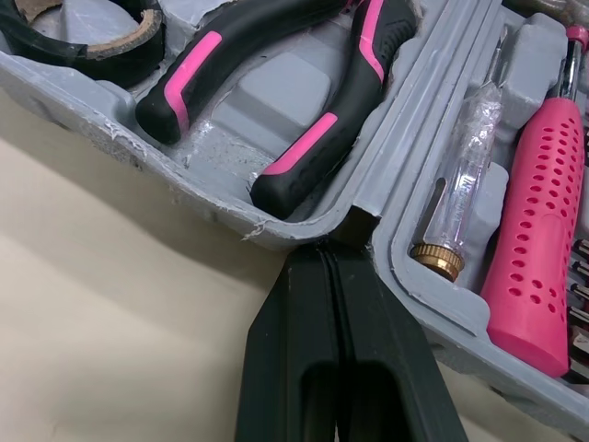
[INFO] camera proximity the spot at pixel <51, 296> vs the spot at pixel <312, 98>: The spot at pixel <51, 296>
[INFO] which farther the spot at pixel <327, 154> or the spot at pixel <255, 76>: The spot at pixel <255, 76>
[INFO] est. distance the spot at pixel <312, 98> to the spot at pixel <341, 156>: 27 mm
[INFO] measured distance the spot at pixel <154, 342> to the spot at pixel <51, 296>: 28 mm
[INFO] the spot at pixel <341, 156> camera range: 101 mm
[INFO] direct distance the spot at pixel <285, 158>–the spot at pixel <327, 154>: 11 mm
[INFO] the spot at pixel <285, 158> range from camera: 93 mm
